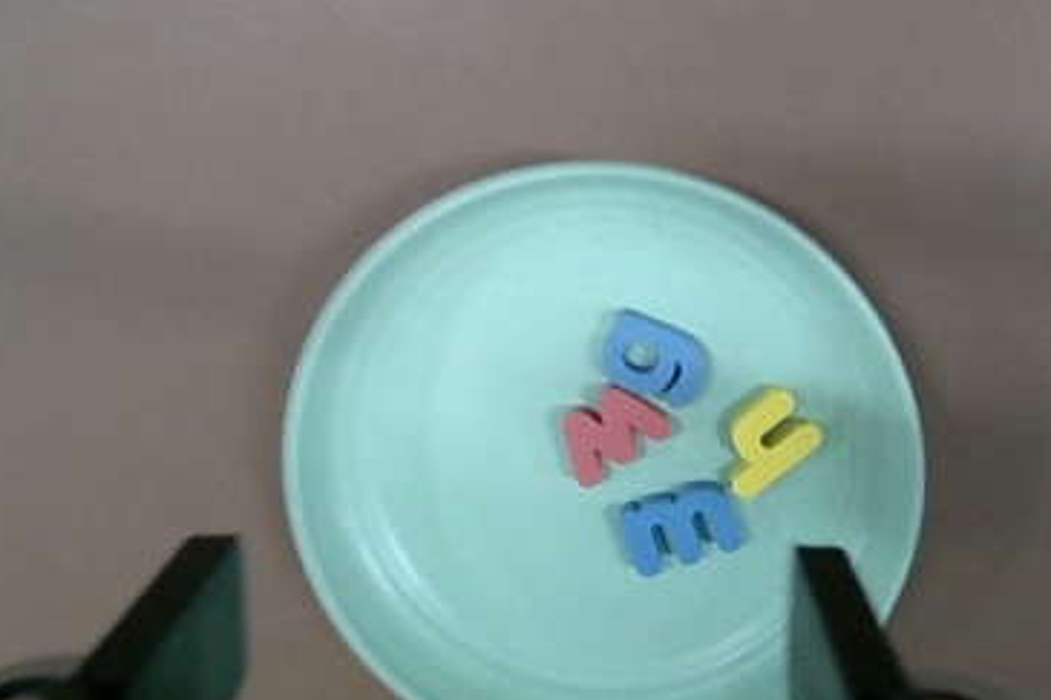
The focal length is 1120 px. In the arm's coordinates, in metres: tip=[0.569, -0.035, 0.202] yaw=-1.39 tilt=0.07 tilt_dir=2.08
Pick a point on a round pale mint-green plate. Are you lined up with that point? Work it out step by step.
Round pale mint-green plate: at (467, 568)
Going straight down, the gripper lands at: (598, 315)
Error right in the image ≈ -0.046 m
Error up in the image ≈ -0.089 m
Image right, in the arm's axes = (cos(yaw), sin(yaw)) = (cos(-1.39), sin(-1.39)) = (0.180, -0.984)
Image up, in the arm's axes = (-sin(yaw), cos(yaw)) = (0.984, 0.180)
Move = error right × image right + error up × image up = -0.046 × (0.180, -0.984) + (-0.089) × (0.984, 0.180) = (-0.096, 0.029) m
Target = tip + move = (0.569, -0.035) + (-0.096, 0.029) = (0.473, -0.006) m
Length of the move = √((-0.096)² + 0.029²) = 0.100 m
Lined up (within 0.02 m)? 0.100 ≥ 0.02, so no
